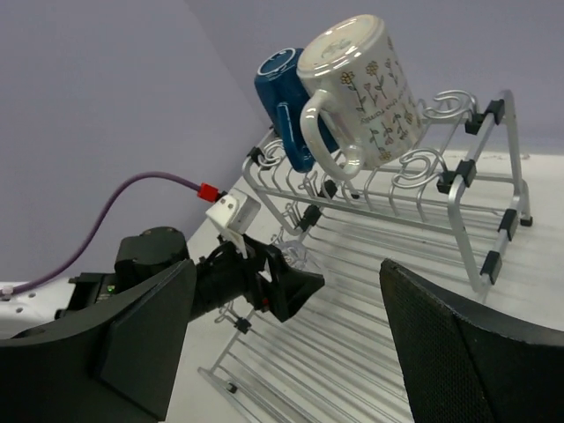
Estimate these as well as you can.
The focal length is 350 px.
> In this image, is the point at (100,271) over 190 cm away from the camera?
no
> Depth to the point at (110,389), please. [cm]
8.1 cm
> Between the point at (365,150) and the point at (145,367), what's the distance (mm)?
285 mm
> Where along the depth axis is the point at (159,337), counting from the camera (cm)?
10.9 cm
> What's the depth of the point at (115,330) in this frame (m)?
0.082 m
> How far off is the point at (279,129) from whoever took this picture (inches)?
14.6 in
